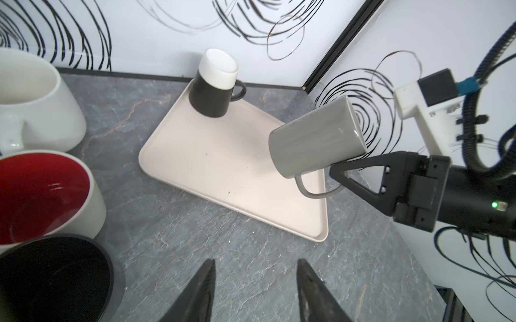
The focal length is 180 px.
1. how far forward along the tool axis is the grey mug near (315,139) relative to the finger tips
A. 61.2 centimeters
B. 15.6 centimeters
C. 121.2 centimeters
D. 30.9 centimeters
B.
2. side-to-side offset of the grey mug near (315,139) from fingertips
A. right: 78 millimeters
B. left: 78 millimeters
A.
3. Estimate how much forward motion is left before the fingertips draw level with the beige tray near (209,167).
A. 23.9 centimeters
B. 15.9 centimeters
A.
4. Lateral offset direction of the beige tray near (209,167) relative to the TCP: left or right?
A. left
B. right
A.
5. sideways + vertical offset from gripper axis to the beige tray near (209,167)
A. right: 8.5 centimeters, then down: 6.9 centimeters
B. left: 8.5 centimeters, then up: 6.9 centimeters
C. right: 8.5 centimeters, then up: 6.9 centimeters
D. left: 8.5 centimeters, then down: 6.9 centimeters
D.
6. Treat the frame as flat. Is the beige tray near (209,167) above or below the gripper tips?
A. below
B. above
B.
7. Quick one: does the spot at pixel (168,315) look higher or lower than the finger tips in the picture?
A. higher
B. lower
B.
